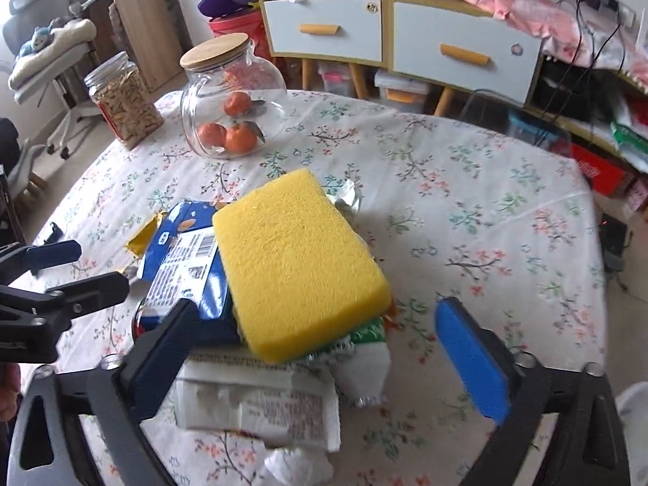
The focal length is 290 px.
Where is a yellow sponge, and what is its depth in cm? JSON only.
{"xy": [305, 281], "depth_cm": 10.7}
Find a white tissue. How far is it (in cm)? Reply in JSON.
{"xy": [302, 467], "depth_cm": 12.7}
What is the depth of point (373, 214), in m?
0.26
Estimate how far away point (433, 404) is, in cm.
16.0
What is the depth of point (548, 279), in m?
0.20
